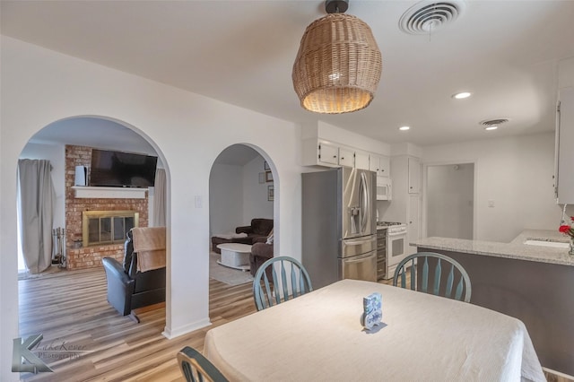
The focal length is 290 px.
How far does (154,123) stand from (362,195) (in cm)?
263

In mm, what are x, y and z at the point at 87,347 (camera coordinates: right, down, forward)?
(-1703, 1336, 2467)

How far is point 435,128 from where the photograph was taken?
162 inches

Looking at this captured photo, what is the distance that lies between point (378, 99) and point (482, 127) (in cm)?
217

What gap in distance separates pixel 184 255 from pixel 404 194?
13.2 ft

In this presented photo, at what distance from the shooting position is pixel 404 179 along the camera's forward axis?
17.2ft

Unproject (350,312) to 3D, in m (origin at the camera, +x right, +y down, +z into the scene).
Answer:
(0.32, 0.61, 1.45)

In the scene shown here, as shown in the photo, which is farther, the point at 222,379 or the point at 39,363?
the point at 39,363

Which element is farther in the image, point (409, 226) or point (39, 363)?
point (409, 226)

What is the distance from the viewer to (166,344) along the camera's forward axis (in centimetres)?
251

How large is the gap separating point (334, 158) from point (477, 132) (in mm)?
2232

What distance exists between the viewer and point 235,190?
794 cm

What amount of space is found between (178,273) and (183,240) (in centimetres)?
31

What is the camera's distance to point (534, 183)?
14.6ft

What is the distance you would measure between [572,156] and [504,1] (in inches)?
47.5

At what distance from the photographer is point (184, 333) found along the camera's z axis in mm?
2695

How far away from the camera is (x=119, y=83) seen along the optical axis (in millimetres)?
2344

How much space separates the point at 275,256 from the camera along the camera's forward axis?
3.63 m

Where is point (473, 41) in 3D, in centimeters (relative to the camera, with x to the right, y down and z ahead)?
(118, -95, 183)

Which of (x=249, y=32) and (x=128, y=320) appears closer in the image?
(x=249, y=32)

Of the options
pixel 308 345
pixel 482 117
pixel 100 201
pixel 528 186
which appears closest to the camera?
pixel 308 345

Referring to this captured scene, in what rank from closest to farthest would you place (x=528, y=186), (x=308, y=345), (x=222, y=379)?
(x=222, y=379) → (x=308, y=345) → (x=528, y=186)

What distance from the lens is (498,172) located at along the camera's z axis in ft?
15.6
